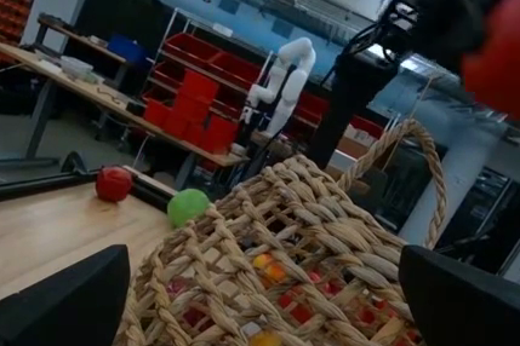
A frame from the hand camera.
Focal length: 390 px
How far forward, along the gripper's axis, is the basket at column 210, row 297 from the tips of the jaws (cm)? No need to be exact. Approximately 6 centimeters
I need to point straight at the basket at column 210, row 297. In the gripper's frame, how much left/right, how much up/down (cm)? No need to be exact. Left 2 centimeters / down 5 centimeters
